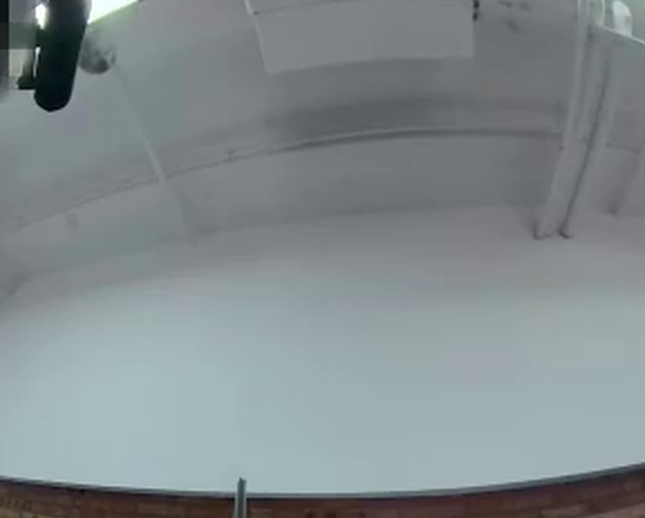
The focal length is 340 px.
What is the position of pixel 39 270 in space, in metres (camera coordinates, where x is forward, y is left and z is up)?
(2.287, 2.330, 0.082)

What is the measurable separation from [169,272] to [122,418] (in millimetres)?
1045

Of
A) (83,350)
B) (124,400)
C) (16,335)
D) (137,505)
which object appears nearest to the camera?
(137,505)

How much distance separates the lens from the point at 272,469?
105.1 centimetres

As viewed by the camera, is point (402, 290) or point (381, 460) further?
point (402, 290)

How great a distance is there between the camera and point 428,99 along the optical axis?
2.21 metres

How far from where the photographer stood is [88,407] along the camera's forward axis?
1.27 meters

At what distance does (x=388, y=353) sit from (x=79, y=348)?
170.1 cm

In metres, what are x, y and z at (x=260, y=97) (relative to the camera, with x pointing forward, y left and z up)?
(2.064, 0.323, 0.972)

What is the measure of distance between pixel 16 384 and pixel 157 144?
1757 mm

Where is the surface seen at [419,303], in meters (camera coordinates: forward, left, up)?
(1.705, -0.479, -0.202)

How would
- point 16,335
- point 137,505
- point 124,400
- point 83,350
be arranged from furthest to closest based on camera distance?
point 16,335 > point 83,350 > point 124,400 > point 137,505

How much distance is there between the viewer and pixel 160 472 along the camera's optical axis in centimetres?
102.5

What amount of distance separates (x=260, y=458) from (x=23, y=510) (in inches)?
52.58

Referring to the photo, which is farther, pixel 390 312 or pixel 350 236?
pixel 350 236

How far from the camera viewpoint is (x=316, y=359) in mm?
1452

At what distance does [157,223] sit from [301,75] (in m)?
1.31

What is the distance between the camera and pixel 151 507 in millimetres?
1012

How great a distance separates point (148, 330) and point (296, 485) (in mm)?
1172

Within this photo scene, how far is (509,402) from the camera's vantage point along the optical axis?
127.2cm

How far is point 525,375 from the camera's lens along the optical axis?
137.1 cm

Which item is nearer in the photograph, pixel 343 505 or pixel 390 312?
pixel 343 505

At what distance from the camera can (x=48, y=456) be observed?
1047mm
